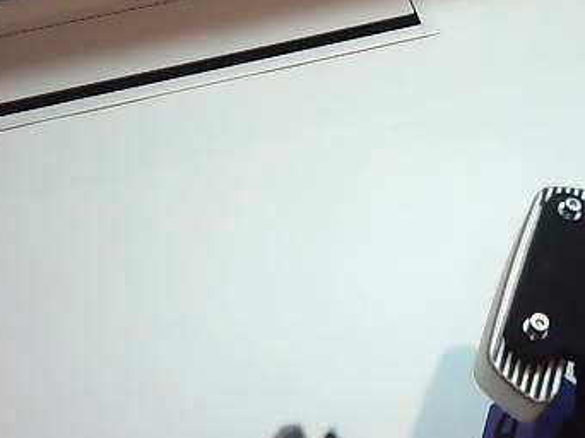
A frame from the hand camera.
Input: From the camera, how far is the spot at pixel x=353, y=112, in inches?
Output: approximately 22.3 inches
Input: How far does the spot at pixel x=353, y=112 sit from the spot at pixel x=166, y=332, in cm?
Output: approximately 20.4 centimetres
